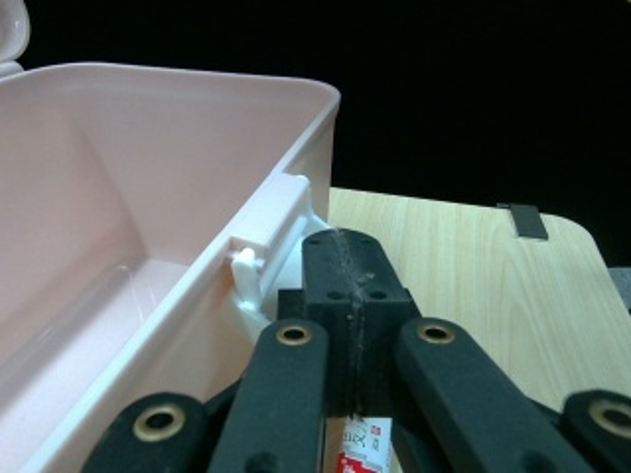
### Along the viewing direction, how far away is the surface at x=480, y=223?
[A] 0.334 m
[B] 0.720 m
[A]

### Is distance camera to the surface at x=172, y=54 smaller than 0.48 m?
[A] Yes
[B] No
[B]

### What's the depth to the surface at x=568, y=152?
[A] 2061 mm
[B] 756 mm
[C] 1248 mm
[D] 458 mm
[B]

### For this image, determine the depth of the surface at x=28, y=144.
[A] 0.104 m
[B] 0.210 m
[B]

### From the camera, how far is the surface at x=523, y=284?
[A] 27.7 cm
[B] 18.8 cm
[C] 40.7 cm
[A]

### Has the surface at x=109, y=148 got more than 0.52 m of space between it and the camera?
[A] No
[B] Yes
[A]

